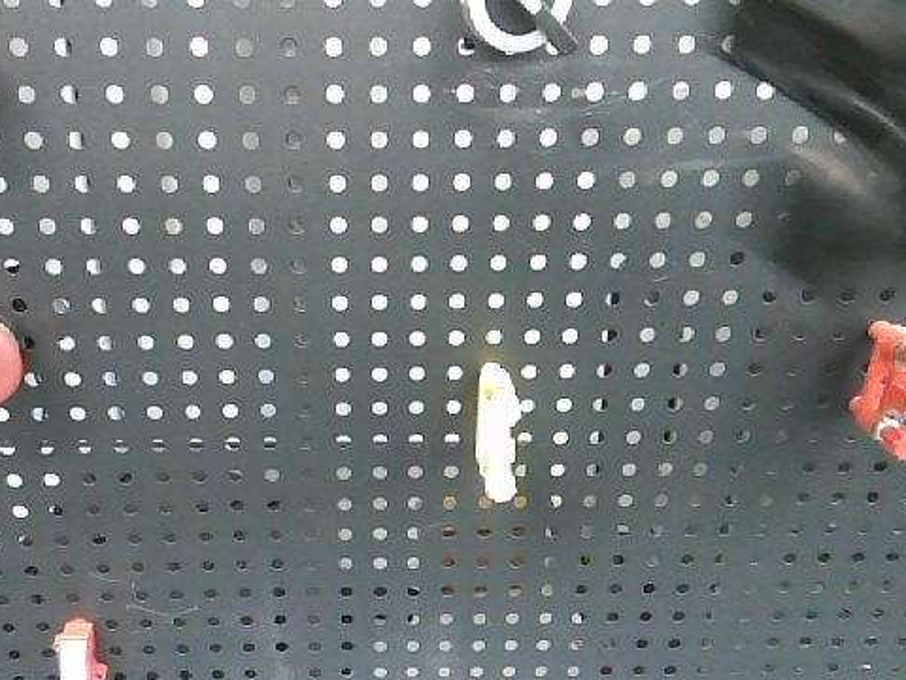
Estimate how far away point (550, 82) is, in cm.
33.9
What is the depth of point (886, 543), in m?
0.43
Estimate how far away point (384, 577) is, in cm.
43.3
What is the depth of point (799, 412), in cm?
40.4
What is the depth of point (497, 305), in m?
0.38
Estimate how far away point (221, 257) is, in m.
0.36
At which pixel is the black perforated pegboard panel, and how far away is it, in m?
(223, 442), 0.400 m
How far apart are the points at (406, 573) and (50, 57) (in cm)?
25.7
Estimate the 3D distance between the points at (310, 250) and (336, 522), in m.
0.12
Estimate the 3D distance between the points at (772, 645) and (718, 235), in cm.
20.8
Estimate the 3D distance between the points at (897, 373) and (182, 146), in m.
0.29
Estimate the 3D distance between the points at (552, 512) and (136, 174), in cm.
22.5
